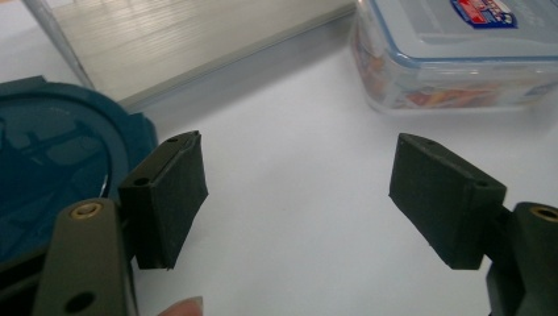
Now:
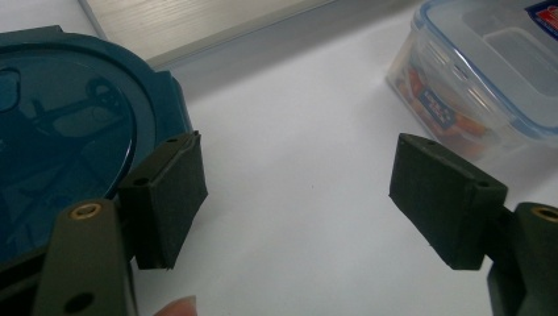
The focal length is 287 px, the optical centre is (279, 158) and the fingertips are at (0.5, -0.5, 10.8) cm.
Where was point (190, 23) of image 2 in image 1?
[167, 61]
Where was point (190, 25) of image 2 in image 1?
[167, 63]
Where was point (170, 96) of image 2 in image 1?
[142, 135]
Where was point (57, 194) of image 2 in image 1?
[49, 223]
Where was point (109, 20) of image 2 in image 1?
[92, 62]
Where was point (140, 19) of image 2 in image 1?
[121, 59]
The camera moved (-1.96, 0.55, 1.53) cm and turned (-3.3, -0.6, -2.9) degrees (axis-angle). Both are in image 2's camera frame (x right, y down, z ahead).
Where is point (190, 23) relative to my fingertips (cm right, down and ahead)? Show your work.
Same point in image 1: (167, 61)
Lens distortion: small
Corrected for the turn = (167, 61) rotated by (3.3, 0.6, 2.9) degrees = (174, 37)
Parallax in x = 174 − 190 = -16 px
Pixels from centre = 174 − 279 = -105 px
Depth = (focal length × move right − pixels from centre × move ahead) / parallax = (287 × (-1.96) − (-105) × 1.53) / (-16) = (-562.52 − (-160.65)) / (-16) = -401.87 / (-16) = 25.1 cm
Right of the camera = (x − centre x) × depth / focal length = (190 − 279) × 25.1 / 287 = -7.8 cm
Down from the camera = (y − centre y) × depth / focal length = (23 − 158) × 25.1 / 287 = -11.8 cm
From the fingertips = (right, down, depth) − fingertips = (-7.8, -11.8, 25.1) − (0.5, -0.5, 10.8) = (-8.3, -11.3, 14.3) cm
Would the fingertips close on that exact spot? no
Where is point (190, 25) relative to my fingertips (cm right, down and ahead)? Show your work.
Same point in image 1: (167, 63)
Lens distortion: small
Corrected for the turn = (167, 63) rotated by (3.3, 0.6, 2.9) degrees = (174, 39)
Parallax in x = 174 − 190 = -16 px
Pixels from centre = 174 − 279 = -105 px
Depth = (focal length × move right − pixels from centre × move ahead) / parallax = (287 × (-1.96) − (-105) × 1.53) / (-16) = (-562.52 − (-160.65)) / (-16) = -401.87 / (-16) = 25.1 cm
Right of the camera = (x − centre x) × depth / focal length = (190 − 279) × 25.1 / 287 = -7.8 cm
Down from the camera = (y − centre y) × depth / focal length = (25 − 158) × 25.1 / 287 = -11.6 cm
From the fingertips = (right, down, depth) − fingertips = (-7.8, -11.6, 25.1) − (0.5, -0.5, 10.8) = (-8.3, -11.1, 14.3) cm
Would the fingertips close on that exact spot? no
